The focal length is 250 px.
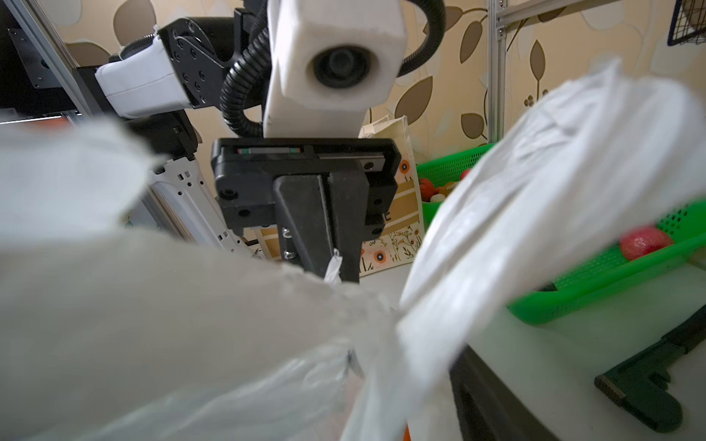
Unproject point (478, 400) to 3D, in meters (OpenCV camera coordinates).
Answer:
(0.032, 0.048, 0.068)

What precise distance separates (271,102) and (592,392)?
45.4 centimetres

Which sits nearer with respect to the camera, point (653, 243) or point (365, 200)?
point (365, 200)

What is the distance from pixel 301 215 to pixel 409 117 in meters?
0.702

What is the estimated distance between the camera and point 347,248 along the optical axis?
0.365 ft

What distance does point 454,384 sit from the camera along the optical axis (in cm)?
7.7

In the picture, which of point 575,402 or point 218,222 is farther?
point 218,222

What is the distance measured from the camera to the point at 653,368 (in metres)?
0.293

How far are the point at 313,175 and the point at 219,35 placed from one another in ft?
0.473

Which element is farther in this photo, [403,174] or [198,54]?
[403,174]

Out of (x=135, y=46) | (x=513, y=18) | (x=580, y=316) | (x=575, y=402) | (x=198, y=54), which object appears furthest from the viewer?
(x=513, y=18)

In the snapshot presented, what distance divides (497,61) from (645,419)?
759mm

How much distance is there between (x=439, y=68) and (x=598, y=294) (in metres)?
0.612

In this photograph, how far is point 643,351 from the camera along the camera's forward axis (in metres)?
0.314

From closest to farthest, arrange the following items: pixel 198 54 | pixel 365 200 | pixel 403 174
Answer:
pixel 365 200 < pixel 198 54 < pixel 403 174

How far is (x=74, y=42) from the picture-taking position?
525 mm

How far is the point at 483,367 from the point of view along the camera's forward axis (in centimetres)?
7.2

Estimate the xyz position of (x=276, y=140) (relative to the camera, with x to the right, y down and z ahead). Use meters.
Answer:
(-0.045, -0.036, 0.129)

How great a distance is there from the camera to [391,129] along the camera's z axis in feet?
1.609

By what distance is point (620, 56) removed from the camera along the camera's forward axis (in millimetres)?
448

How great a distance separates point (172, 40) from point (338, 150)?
16.9 cm

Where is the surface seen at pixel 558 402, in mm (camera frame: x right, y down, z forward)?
(241, 218, 304)

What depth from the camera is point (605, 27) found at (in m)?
0.459
